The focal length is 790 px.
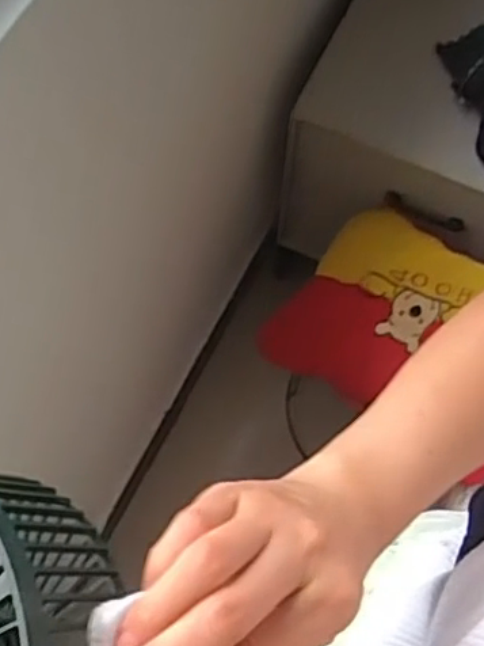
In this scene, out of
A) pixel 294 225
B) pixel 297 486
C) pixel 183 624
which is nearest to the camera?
pixel 183 624

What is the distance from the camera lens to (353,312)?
3.799 ft

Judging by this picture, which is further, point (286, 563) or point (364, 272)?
point (364, 272)

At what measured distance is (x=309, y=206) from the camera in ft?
4.255

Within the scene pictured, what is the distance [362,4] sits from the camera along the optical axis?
132.8 cm

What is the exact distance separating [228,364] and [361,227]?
394 mm

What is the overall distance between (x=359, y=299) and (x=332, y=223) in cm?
22.4

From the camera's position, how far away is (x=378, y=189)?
1279mm

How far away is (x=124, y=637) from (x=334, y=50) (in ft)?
3.890

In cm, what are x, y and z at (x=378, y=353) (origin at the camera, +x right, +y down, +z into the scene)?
(20.0, 4.8, 115.6)

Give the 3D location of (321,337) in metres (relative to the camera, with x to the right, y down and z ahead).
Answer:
(0.117, 0.024, 1.161)

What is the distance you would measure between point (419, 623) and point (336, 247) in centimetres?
83.2

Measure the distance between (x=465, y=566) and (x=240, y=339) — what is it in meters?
1.120

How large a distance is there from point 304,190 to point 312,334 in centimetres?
22.6

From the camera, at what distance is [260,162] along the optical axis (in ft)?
5.071

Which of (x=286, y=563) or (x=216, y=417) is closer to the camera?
(x=286, y=563)

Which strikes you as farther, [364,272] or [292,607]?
[364,272]

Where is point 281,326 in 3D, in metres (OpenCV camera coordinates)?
(0.058, 0.009, 1.166)

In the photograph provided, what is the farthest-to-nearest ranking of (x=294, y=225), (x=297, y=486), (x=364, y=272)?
(x=294, y=225) > (x=364, y=272) > (x=297, y=486)

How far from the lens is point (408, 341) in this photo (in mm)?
1107

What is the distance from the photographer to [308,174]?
121.3 cm

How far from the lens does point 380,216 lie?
1245 millimetres

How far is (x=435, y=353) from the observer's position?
1.335 ft
